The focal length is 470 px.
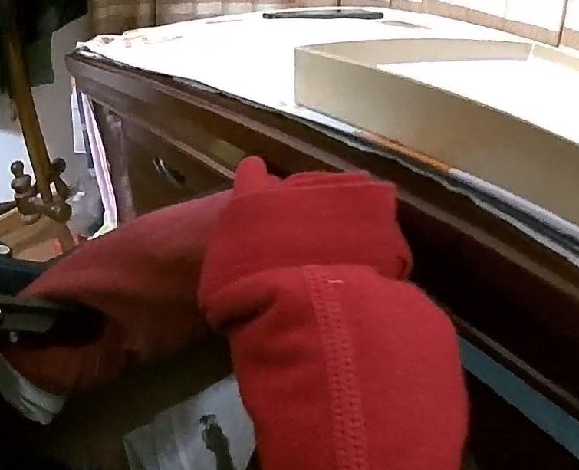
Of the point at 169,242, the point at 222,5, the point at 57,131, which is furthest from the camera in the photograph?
the point at 57,131

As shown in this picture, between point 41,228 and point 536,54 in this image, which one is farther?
point 41,228

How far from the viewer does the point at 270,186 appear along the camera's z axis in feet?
0.465

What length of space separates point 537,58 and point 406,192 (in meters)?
0.291

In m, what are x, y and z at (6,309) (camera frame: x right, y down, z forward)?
(-0.112, 0.023, 0.160)

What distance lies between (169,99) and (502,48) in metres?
0.256

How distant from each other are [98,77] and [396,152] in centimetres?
38.2

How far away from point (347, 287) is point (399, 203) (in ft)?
0.234

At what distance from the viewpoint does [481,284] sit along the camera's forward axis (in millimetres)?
154

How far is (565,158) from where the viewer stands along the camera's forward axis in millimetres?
129

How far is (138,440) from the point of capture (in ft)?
0.741

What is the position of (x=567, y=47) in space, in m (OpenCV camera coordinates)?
(0.395, -0.307, 0.584)

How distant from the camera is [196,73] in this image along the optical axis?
308 mm

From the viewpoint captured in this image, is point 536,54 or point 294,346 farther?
point 536,54

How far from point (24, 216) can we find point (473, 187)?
164.8cm

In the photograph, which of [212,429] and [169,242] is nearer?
[169,242]

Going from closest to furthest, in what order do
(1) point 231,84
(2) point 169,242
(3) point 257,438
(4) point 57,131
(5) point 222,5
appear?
(3) point 257,438
(2) point 169,242
(1) point 231,84
(5) point 222,5
(4) point 57,131

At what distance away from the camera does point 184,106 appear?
0.293m

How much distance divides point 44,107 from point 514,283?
5.367ft

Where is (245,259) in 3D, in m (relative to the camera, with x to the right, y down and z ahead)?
(-0.012, 0.006, 0.126)

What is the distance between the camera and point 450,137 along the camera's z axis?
16.4 cm

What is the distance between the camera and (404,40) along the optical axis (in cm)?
27.6

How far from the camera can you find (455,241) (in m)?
0.155
